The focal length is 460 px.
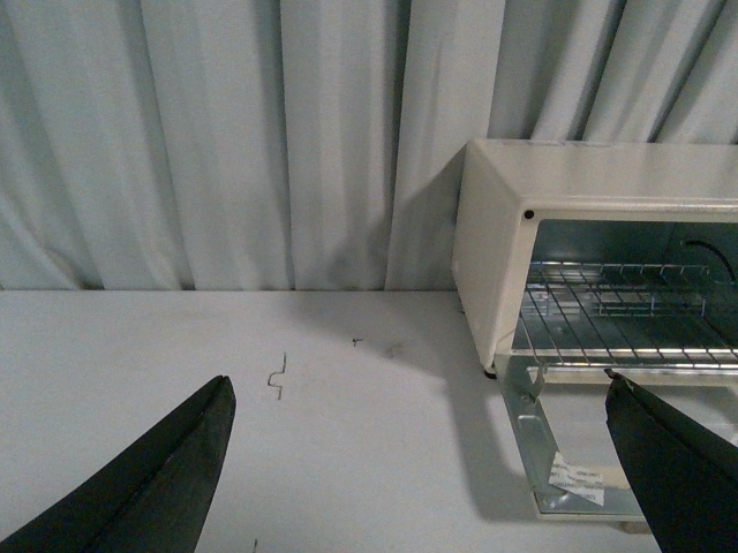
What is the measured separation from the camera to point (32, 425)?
1.344ft

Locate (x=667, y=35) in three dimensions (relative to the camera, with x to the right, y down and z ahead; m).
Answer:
(0.291, -0.242, 0.445)

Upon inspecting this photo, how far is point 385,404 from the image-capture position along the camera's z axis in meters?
0.442

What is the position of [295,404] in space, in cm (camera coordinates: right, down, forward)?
(-7.0, 11.7, 44.0)

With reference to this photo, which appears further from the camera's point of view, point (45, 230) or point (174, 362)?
point (45, 230)

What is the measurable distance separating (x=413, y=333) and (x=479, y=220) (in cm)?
15.8

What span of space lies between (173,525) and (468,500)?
0.326 metres

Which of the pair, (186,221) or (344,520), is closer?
(344,520)

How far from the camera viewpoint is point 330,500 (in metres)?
0.355

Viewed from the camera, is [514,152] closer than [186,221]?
Yes

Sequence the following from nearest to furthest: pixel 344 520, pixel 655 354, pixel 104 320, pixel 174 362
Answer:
pixel 344 520 → pixel 655 354 → pixel 174 362 → pixel 104 320

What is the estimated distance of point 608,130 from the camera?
19.73 inches

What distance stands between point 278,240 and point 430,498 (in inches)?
13.39

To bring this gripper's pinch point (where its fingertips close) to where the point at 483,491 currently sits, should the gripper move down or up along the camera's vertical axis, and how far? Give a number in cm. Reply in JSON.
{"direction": "down", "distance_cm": 14.3}

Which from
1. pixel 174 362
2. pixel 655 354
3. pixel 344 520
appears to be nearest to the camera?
pixel 344 520

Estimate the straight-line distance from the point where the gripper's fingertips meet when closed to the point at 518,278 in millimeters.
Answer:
309

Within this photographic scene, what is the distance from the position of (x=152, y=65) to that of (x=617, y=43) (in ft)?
1.503

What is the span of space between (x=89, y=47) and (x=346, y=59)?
0.242 meters

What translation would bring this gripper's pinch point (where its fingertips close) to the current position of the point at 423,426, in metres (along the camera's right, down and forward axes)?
(0.041, 0.109, 0.316)

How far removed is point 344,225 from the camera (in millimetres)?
549

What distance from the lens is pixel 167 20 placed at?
16.50 inches

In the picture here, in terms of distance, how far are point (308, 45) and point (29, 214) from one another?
0.382 meters

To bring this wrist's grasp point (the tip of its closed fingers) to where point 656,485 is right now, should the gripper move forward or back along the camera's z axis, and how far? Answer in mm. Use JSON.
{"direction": "back", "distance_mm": 18}

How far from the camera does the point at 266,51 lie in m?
0.444

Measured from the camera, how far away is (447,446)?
15.70 inches

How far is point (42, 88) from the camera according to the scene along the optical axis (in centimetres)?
44.4

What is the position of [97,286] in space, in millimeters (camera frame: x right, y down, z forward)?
(-355, 4, 598)
